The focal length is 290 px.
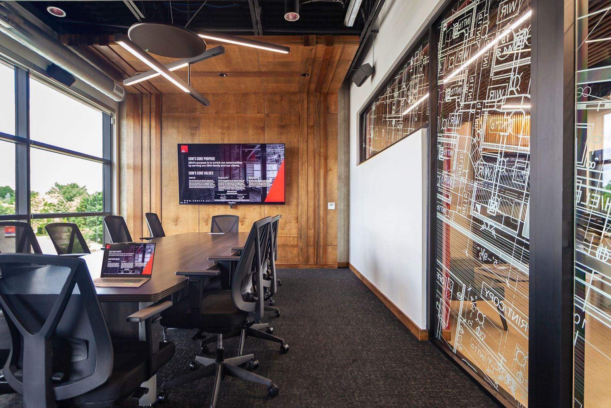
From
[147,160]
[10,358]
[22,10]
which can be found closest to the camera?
[10,358]

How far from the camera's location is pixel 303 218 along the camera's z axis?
246 inches

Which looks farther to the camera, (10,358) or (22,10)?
(22,10)

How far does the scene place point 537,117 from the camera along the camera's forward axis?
1.59m

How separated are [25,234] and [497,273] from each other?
4.07 m

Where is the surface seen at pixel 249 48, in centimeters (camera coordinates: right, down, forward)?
(-82, -225, 401)

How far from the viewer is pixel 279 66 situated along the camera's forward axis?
4747 mm

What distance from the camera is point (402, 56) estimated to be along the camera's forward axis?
10.9ft

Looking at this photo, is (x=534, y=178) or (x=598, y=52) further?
(x=534, y=178)

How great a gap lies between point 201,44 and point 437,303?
319 cm

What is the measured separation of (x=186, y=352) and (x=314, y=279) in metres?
2.90

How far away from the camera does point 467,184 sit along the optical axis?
7.40 feet

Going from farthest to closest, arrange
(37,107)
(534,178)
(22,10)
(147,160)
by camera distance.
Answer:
(147,160) → (37,107) → (22,10) → (534,178)

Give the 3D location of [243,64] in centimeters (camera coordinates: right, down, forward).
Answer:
(-104, -229, 457)

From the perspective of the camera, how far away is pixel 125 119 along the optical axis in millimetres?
5870

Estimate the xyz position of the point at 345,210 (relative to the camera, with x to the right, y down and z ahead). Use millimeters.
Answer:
(829, 111, 6383)

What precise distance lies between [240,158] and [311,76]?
214 centimetres

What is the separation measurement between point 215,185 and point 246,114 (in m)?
1.65

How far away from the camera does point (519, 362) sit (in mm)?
1860

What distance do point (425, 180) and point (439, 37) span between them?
1.30 meters

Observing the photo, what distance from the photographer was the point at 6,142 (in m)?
3.59

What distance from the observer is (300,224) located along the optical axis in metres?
6.23

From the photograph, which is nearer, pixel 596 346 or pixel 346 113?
pixel 596 346
